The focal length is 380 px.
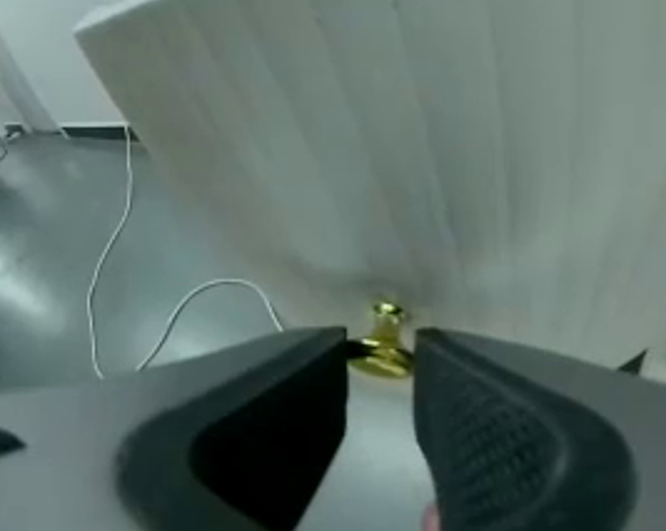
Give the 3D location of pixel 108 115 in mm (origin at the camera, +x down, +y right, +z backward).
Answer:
(-691, -1180, -1703)

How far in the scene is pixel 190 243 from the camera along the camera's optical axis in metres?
1.112

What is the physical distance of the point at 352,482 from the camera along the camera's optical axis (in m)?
0.674

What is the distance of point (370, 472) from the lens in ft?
2.198

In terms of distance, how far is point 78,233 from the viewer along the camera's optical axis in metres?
1.365

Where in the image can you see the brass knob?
[382,332]

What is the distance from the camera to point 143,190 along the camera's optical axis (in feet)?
4.534

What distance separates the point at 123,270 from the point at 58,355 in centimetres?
31.3

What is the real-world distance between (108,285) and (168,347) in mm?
378

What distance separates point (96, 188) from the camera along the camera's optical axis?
1542mm

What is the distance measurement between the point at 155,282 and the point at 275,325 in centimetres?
43.0

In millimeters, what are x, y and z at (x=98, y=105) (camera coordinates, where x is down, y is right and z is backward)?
(-738, -1240, -1682)

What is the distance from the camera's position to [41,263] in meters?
1.334

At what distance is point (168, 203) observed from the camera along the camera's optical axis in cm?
127.5

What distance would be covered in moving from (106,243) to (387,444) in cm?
112.1
